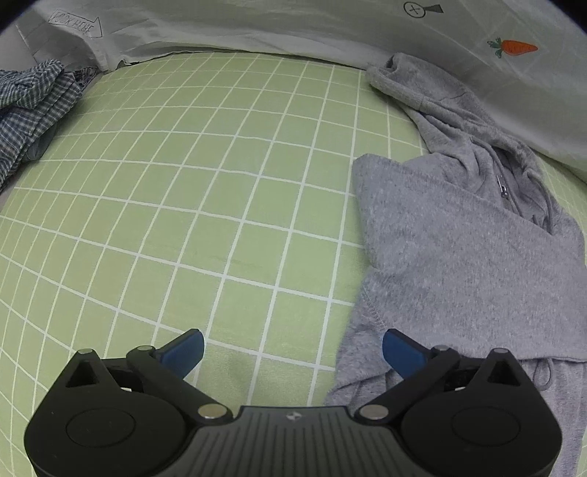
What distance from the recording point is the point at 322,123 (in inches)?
9.99

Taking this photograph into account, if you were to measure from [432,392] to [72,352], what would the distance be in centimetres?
23.7

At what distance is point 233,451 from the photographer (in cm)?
4.7

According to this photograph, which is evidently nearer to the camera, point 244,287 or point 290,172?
point 244,287

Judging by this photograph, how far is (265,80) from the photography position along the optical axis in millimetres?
284

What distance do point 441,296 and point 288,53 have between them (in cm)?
37.0

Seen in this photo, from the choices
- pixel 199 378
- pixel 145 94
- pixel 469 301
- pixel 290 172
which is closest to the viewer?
pixel 199 378

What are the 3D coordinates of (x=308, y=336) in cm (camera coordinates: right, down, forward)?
(0.9, 4.6, 17.6)

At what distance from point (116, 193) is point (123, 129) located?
0.105m

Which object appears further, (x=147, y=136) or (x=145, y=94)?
(x=145, y=94)

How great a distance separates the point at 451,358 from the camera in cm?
8.2

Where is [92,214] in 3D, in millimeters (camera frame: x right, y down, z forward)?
(-190, -49, 202)

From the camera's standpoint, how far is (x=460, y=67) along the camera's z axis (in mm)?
247

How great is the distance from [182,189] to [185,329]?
120 millimetres

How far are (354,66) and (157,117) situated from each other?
274 mm

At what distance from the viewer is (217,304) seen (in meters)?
0.181

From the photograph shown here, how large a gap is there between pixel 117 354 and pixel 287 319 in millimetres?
129

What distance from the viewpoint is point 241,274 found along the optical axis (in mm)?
190

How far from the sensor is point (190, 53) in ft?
1.047

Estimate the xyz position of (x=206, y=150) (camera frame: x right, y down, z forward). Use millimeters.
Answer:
(-83, -110, 232)

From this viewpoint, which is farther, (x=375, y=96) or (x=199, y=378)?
(x=375, y=96)

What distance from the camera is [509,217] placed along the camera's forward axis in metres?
0.199

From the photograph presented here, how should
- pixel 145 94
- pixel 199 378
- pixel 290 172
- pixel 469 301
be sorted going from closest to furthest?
pixel 199 378 < pixel 469 301 < pixel 290 172 < pixel 145 94
